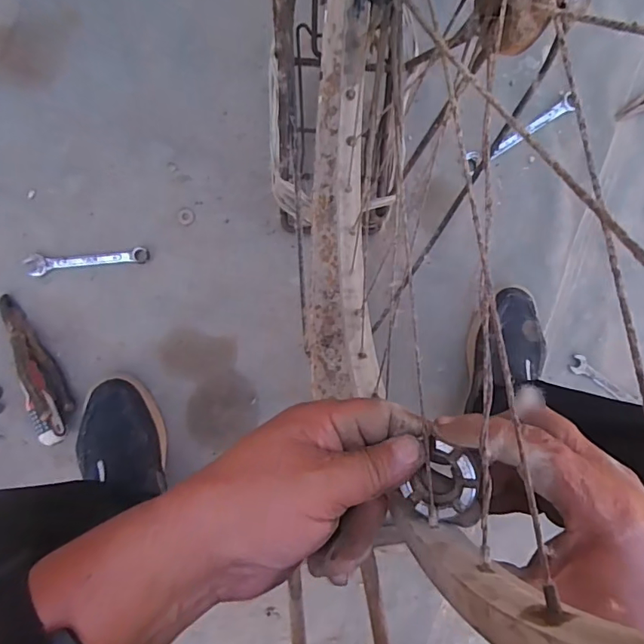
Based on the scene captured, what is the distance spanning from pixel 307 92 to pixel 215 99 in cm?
12.7

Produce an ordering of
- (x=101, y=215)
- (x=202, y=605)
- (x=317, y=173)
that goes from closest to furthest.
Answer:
(x=202, y=605) < (x=317, y=173) < (x=101, y=215)

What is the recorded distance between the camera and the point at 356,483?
8.65 inches

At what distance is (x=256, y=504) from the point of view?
20.4cm

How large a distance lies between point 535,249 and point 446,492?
1.717 feet

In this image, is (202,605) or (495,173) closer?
(202,605)

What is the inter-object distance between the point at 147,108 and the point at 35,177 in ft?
0.527

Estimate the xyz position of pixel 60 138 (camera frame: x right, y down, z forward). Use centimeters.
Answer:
(-32.1, -22.6, 59.6)

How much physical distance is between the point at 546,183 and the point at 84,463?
28.10 inches

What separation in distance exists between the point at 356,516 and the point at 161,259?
48.2cm

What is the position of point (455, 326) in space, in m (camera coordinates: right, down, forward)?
(0.186, 0.007, 0.654)

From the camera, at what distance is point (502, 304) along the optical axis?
62.7 centimetres

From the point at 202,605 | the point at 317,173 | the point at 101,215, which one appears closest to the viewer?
the point at 202,605

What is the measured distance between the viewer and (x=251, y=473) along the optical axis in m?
0.209

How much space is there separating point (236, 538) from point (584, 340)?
63.5 centimetres

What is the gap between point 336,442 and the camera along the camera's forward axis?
0.763ft

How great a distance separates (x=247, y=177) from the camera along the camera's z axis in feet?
2.102

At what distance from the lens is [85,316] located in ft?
2.041

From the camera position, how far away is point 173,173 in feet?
2.033

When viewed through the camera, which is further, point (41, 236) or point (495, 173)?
point (495, 173)

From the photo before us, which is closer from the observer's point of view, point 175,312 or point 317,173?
point 317,173

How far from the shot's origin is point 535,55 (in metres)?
0.646

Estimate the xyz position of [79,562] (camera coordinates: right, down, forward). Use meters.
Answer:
(-0.101, 0.100, 0.202)
